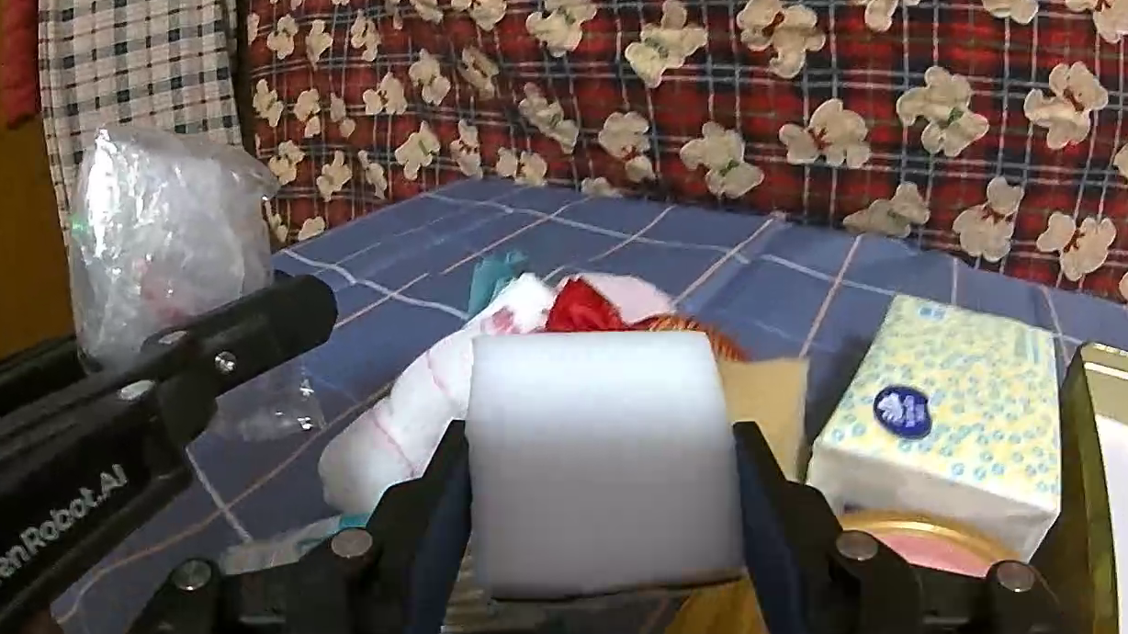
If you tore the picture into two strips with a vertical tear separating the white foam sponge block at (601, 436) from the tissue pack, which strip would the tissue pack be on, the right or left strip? right
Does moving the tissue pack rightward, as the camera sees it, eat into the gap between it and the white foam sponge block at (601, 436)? no
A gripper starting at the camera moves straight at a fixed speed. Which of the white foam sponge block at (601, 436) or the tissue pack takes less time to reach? the white foam sponge block
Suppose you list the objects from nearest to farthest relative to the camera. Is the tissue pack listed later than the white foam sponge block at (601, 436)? yes
